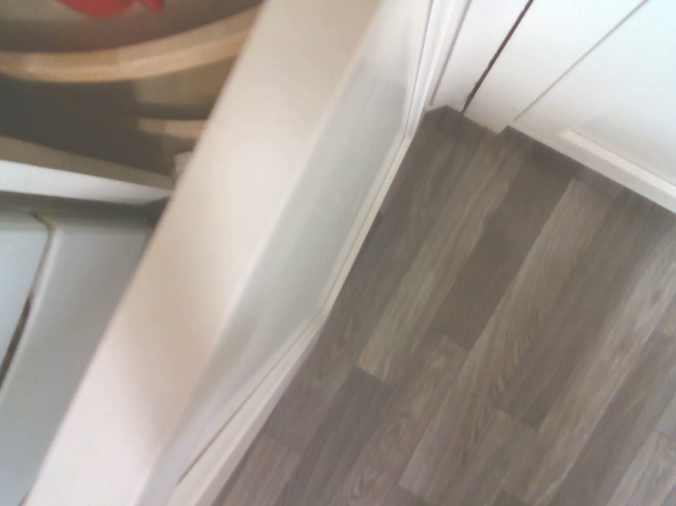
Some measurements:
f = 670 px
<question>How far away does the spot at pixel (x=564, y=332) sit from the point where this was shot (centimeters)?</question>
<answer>92.2 cm</answer>
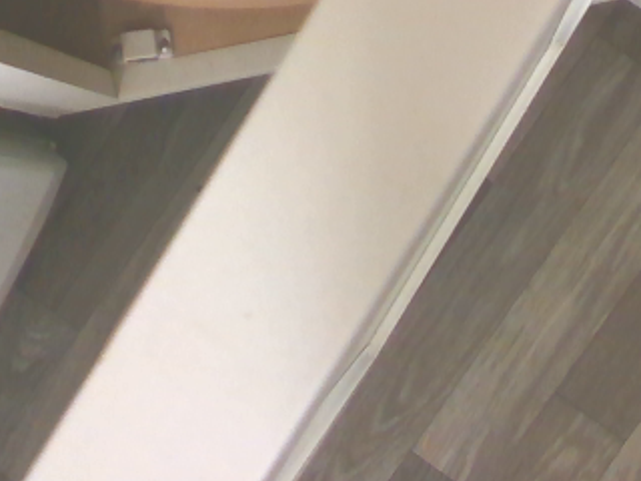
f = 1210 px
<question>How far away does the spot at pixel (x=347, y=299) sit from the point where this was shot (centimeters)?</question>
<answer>11.4 cm</answer>
